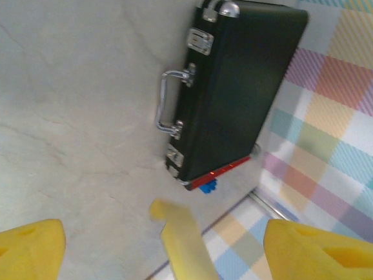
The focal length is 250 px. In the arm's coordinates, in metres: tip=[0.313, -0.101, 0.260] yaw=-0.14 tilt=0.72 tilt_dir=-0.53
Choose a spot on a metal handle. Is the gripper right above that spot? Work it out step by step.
Metal handle: at (162, 100)
Going straight down, the gripper lands at: (1, 45)
Gap right in the picture ~ 0.178 m
Gap up in the picture ~ -0.122 m
Picture right, in the arm's axes = (cos(yaw), sin(yaw)) = (cos(-0.14), sin(-0.14)) = (0.990, -0.140)
Picture up, in the arm's axes = (-sin(yaw), cos(yaw)) = (0.140, 0.990)
Move = gap right * picture right + gap up * picture up = 0.178 * (0.990, -0.140) + (-0.122) * (0.140, 0.990) = (0.159, -0.146) m
Target = tip + move = (0.313, -0.101) + (0.159, -0.146) = (0.472, -0.247) m
Distance to move = sqrt(0.159**2 + (-0.146)**2) = 0.216 m
Lined up (within 0.02 m)? 0.216 >= 0.02, so no
